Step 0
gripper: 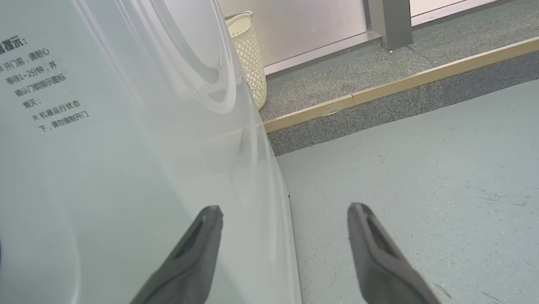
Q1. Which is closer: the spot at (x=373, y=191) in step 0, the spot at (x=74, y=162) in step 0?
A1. the spot at (x=74, y=162) in step 0

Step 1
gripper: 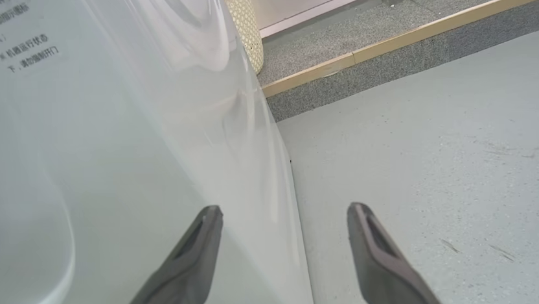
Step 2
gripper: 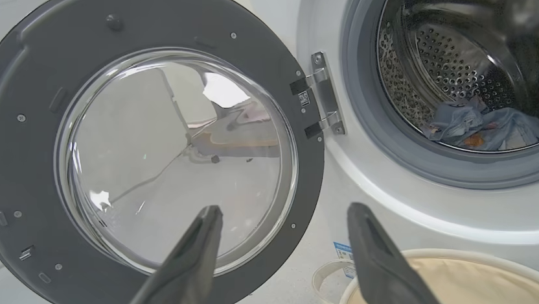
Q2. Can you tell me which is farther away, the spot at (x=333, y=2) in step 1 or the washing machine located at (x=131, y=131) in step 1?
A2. the spot at (x=333, y=2) in step 1

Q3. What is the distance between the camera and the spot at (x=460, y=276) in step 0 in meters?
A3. 0.465 metres

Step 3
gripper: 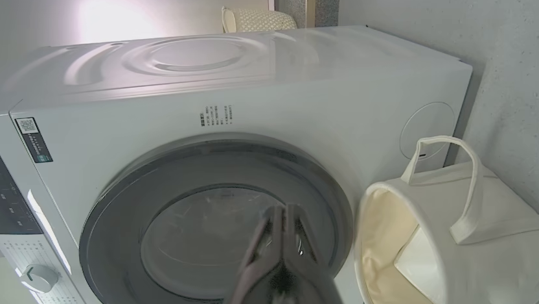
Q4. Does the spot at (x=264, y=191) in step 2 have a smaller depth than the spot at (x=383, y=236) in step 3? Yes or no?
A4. yes

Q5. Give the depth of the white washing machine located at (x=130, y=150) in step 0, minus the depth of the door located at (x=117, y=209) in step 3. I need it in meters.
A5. -0.293 metres

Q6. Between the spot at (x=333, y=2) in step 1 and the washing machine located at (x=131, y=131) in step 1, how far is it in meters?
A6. 0.997 metres

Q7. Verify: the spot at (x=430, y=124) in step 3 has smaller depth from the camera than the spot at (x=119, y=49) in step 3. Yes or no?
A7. yes

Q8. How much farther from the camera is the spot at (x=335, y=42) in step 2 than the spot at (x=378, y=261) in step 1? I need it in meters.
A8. 0.406 metres

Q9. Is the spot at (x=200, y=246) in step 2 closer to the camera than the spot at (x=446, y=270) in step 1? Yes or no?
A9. yes

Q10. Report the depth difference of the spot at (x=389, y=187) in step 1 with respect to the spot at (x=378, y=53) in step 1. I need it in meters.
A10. -0.236 metres

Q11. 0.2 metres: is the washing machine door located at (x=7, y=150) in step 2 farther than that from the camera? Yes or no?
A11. yes

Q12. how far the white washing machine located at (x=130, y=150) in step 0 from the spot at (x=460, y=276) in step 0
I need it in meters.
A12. 0.503 metres

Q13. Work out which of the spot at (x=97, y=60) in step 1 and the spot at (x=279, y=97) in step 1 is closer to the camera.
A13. the spot at (x=97, y=60) in step 1

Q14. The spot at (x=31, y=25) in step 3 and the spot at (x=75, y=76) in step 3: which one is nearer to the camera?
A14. the spot at (x=75, y=76) in step 3

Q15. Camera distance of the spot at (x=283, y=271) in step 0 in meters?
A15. 0.442 metres

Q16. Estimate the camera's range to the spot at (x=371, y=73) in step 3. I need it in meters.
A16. 0.489 metres

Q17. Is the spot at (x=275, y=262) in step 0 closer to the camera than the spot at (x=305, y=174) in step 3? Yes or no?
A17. yes

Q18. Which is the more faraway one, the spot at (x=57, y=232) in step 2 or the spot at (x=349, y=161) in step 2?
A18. the spot at (x=349, y=161) in step 2

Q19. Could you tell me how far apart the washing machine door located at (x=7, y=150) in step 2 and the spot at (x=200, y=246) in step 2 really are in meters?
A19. 0.359 metres

